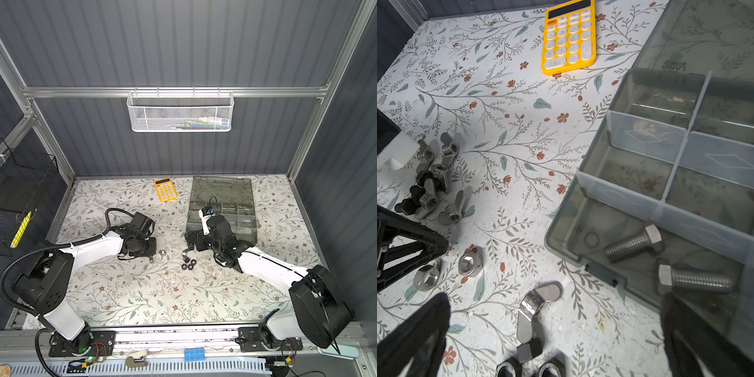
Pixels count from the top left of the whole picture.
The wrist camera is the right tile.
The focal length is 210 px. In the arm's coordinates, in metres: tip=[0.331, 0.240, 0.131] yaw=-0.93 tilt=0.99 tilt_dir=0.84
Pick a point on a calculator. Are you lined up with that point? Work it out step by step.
Calculator: pixel (569, 36)
Where the gripper would land, going straight down: (590, 303)
Offset right in the image ≈ 0.003 m
Offset up in the image ≈ 0.349 m
Image right, in the arm's axes = (cos(yaw), sin(yaw)) = (cos(-0.93), sin(-0.93)) = (0.598, -0.802)
Image up, in the arm's axes = (-sin(yaw), cos(yaw)) = (0.802, 0.598)
Move = offset right × image right + offset up × image up = 0.003 × (0.598, -0.802) + 0.349 × (0.802, 0.598) = (0.282, 0.206) m
Goal = tip + move = (0.331, 0.240) + (0.282, 0.206) = (0.613, 0.446) m
Length of the move = √(0.282² + 0.206²) = 0.349 m
Lined up (within 0.02 m)? 0.349 ≥ 0.02, so no
